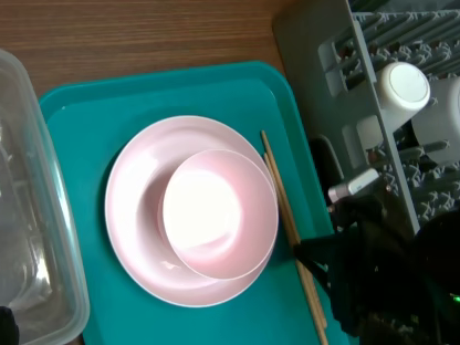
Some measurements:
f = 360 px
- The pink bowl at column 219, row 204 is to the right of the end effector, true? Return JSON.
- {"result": true}
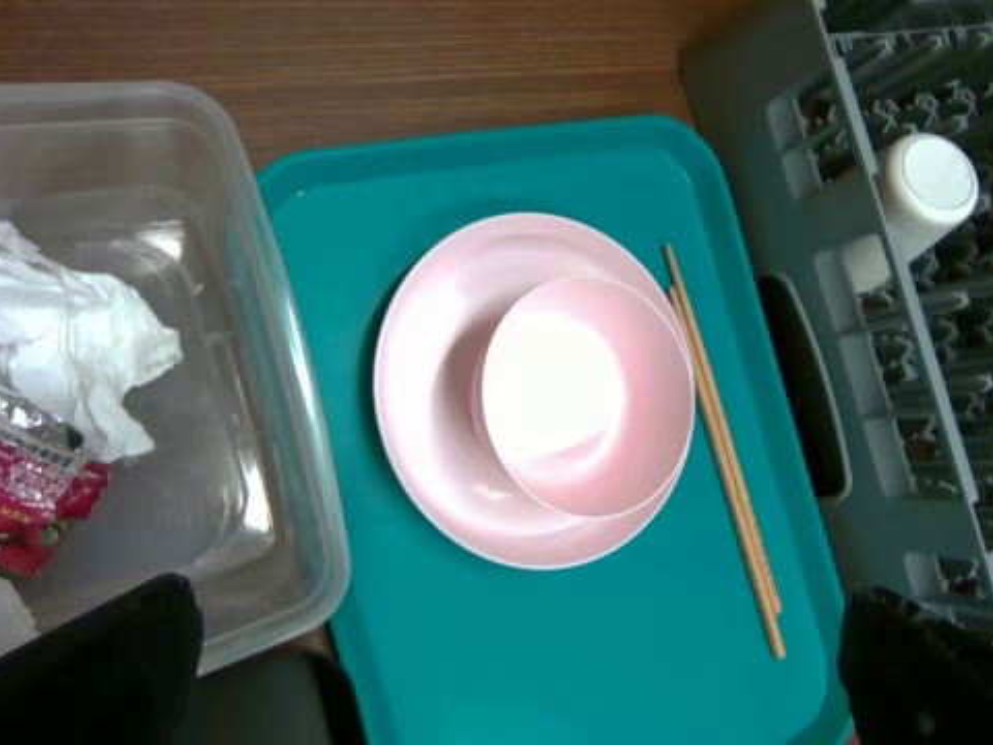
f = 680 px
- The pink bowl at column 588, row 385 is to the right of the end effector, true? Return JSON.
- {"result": true}
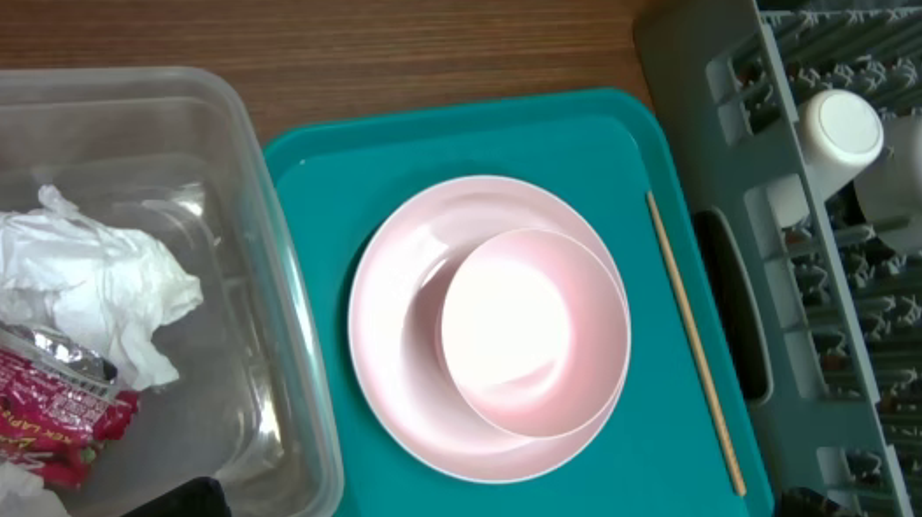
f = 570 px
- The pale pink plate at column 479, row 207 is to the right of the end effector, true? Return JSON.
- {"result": false}
